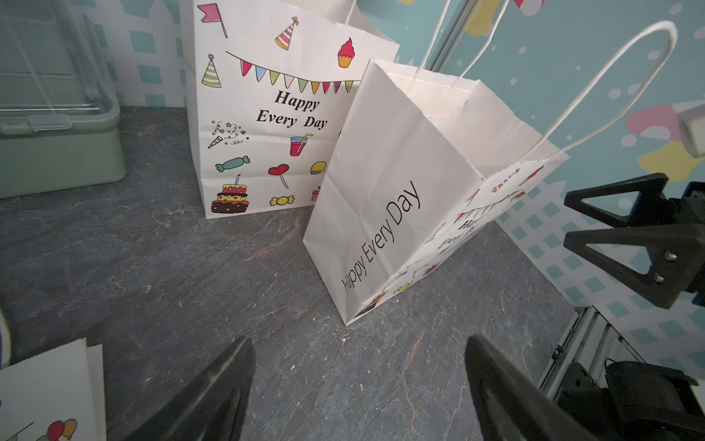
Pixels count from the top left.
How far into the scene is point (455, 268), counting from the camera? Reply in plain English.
In this image, the depth of point (455, 268) is roughly 0.491 metres.
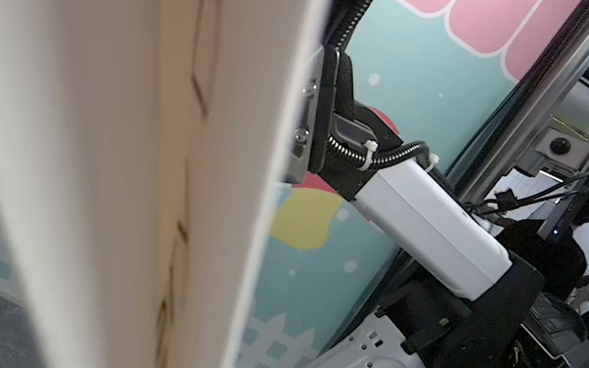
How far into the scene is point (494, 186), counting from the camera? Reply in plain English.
In this image, the depth of point (494, 186) is roughly 0.818 metres.
